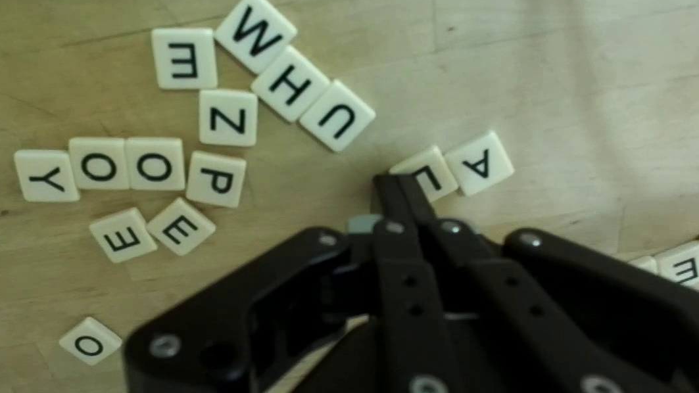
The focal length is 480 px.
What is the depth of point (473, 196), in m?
0.18
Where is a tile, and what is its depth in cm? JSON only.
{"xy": [256, 32], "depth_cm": 14.5}
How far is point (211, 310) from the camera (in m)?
0.10
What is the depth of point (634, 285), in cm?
10.2
